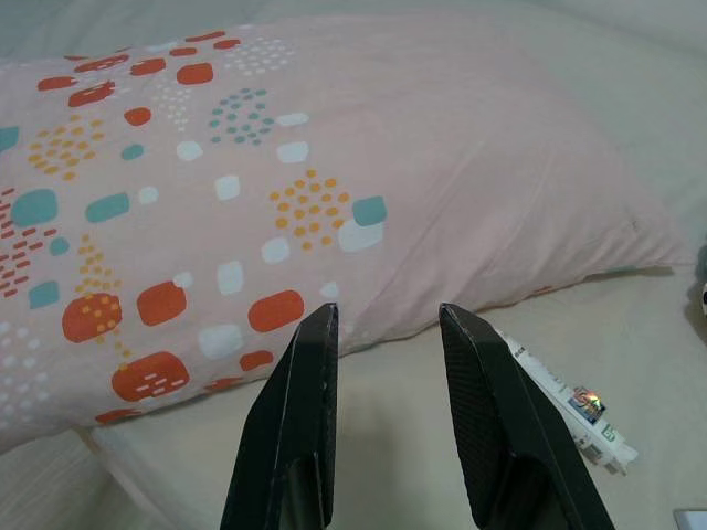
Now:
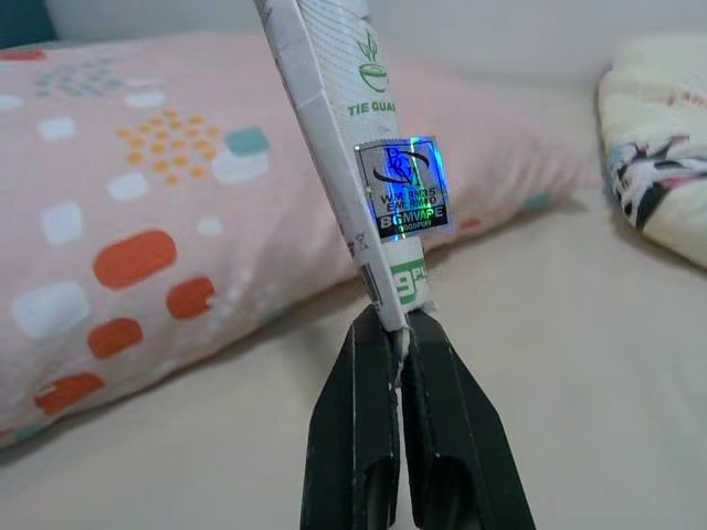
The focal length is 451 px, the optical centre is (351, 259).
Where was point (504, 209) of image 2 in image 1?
[582, 276]
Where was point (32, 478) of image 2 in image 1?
[199, 427]
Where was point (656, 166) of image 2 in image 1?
out of view
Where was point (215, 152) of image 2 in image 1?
[343, 220]
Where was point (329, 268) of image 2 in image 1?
[412, 323]
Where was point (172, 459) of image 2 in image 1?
hidden
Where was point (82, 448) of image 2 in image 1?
[227, 414]
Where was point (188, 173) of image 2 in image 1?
[319, 240]
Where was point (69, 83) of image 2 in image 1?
[234, 124]
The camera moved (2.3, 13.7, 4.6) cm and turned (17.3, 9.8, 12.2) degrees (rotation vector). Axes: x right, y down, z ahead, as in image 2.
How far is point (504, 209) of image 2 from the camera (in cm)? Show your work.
In image 1: (582, 276)
Lens distortion: small
Without the rotation = (582, 276) rotated by (-17.3, -9.8, -12.2) degrees = (512, 370)
Parallax in y = 370 - 209 = 161 px
Pixels from centre = 370 - 259 = 111 px
Depth = (focal length × move down - pixels from centre × move ahead) / parallax = (451 × 13.7 - 111 × 4.6) / 161 = (6178.7 - 510.6) / 161 = 5668.1 / 161 = 35.2 cm
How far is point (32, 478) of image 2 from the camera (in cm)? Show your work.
In image 1: (199, 427)
Lens distortion: small
Without the rotation = (199, 427) rotated by (-17.3, -9.8, -12.2) degrees = (133, 680)
Parallax in y = 680 - 478 = 202 px
Pixels from centre = 680 - 259 = 421 px
Depth = (focal length × move down - pixels from centre × move ahead) / parallax = (451 × 13.7 - 421 × 4.6) / 202 = (6178.7 - 1936.6) / 202 = 4242.1 / 202 = 21.0 cm
